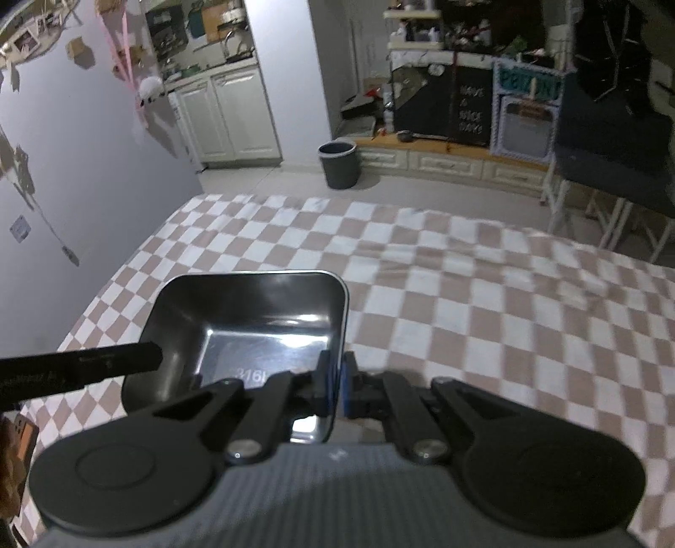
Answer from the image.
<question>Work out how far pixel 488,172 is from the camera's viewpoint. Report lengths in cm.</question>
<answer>166</answer>
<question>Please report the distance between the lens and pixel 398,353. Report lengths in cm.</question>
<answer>30</answer>
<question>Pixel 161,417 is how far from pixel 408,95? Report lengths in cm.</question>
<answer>198</answer>
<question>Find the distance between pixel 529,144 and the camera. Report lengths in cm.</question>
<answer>142</answer>
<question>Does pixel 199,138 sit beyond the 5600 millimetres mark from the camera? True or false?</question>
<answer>False.</answer>
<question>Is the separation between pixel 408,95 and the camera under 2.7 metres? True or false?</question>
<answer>True.</answer>
